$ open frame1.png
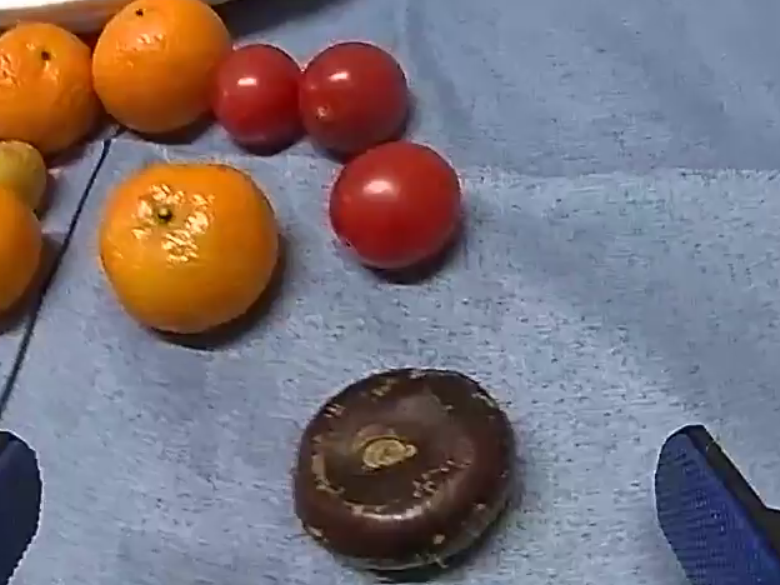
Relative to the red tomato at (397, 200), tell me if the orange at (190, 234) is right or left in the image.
left
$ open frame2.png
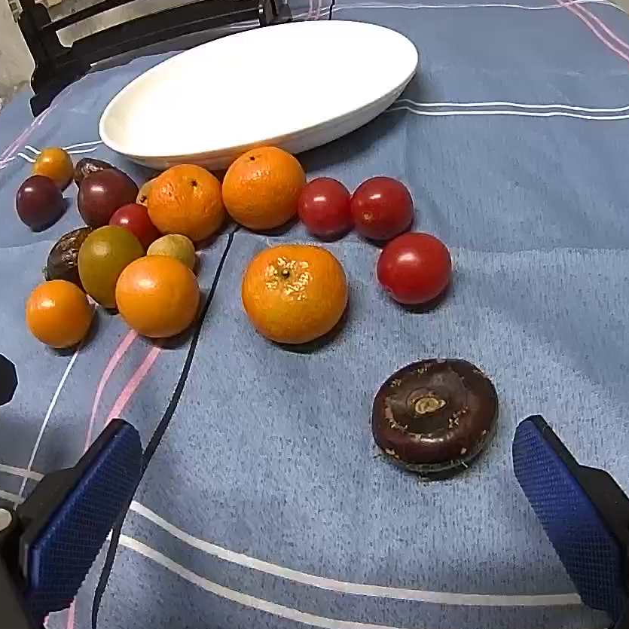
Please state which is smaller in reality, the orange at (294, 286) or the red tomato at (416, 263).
the red tomato
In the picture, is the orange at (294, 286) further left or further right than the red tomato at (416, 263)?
left
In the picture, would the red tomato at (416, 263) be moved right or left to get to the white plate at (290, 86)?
left
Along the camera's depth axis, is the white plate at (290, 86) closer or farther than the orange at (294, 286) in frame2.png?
farther
